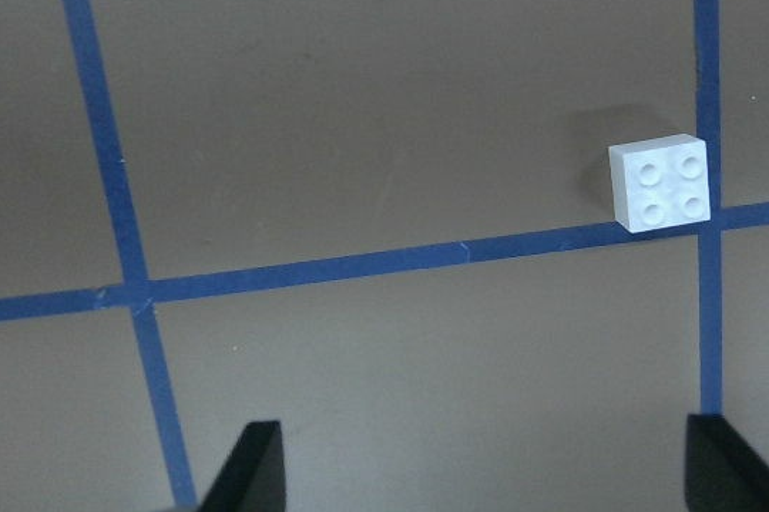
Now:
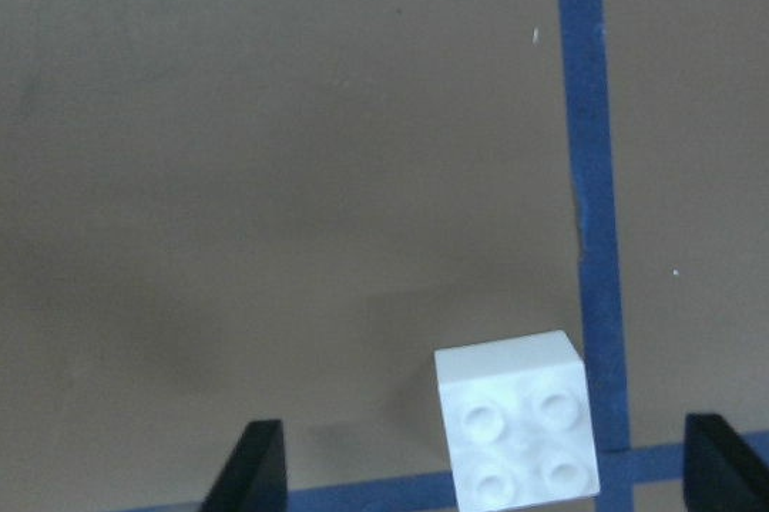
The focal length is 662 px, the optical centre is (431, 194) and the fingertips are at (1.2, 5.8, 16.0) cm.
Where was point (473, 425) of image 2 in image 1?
[643, 176]
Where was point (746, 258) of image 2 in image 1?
out of view
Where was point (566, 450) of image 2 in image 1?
[693, 192]
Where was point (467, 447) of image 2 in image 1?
[639, 190]
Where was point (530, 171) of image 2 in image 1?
[670, 35]
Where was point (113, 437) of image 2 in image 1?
[413, 201]
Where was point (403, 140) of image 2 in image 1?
[596, 17]
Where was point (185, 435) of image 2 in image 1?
[455, 199]
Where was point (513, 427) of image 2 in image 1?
[664, 178]
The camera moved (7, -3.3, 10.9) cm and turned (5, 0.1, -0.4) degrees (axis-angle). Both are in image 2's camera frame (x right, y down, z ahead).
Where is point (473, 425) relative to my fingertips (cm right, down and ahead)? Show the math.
In image 1: (643, 176)
Lens distortion: small
Corrected for the turn = (643, 176) rotated by (-5, -0.1, 0.4) degrees = (642, 235)
Disparity in y = 235 − 425 = -190 px
Pixels from centre = 235 − 194 = 41 px
Depth = (focal length × move down − pixels from centre × move ahead) ÷ disparity = (662 × (-3.3) − 41 × 10.9) ÷ (-190) = (-2184.6 − 446.9) ÷ (-190) = -2631.5 ÷ (-190) = 13.8 cm
Right of the camera = (x − centre x) × depth ÷ focal length = (473 − 431) × 13.8 ÷ 662 = 0.9 cm
Down from the camera = (y − centre y) × depth ÷ focal length = (425 − 194) × 13.8 ÷ 662 = 4.8 cm
From the fingertips = (right, down, depth) − fingertips = (0.9, 4.8, 13.8) − (1.2, 5.8, 16.0) = (-0.3, -1.0, -2.2) cm
Between the fingers? maybe
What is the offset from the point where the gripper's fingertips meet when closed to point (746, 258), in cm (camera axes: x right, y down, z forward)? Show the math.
In image 1: out of view, so can't triangulate
Estimated depth ≈ 15.9 cm
Right of the camera = (x − centre x) × depth ÷ focal length = (746 − 431) × 15.9 ÷ 662 = 7.6 cm
Down from the camera = (y − centre y) × depth ÷ focal length = (258 − 194) × 15.9 ÷ 662 = 1.5 cm
From the fingertips = (right, down, depth) − fingertips = (7.6, 1.5, 15.9) − (1.2, 5.8, 16.0) = (6.4, -4.3, -0.1) cm
Between the fingers? no
